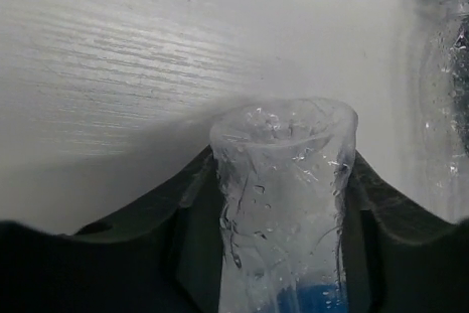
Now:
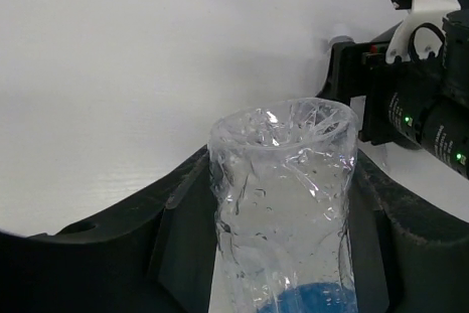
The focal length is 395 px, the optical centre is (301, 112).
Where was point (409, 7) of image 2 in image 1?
moved
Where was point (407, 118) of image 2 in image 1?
moved
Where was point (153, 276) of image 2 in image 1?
on the gripper
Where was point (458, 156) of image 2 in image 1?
moved
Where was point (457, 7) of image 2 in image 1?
out of view
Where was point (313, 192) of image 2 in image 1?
moved
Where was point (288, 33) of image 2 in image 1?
out of view
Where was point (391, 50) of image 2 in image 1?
out of view
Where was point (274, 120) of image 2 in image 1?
moved
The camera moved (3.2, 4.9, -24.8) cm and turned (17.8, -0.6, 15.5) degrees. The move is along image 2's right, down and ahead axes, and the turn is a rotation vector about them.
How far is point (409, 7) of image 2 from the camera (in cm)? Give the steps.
Same point in image 1: it moved, so can't triangulate
Depth by eye ~ 32.8 cm
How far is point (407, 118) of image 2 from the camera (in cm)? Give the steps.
Same point in image 1: it moved, so can't triangulate
Depth by eye ~ 31.6 cm
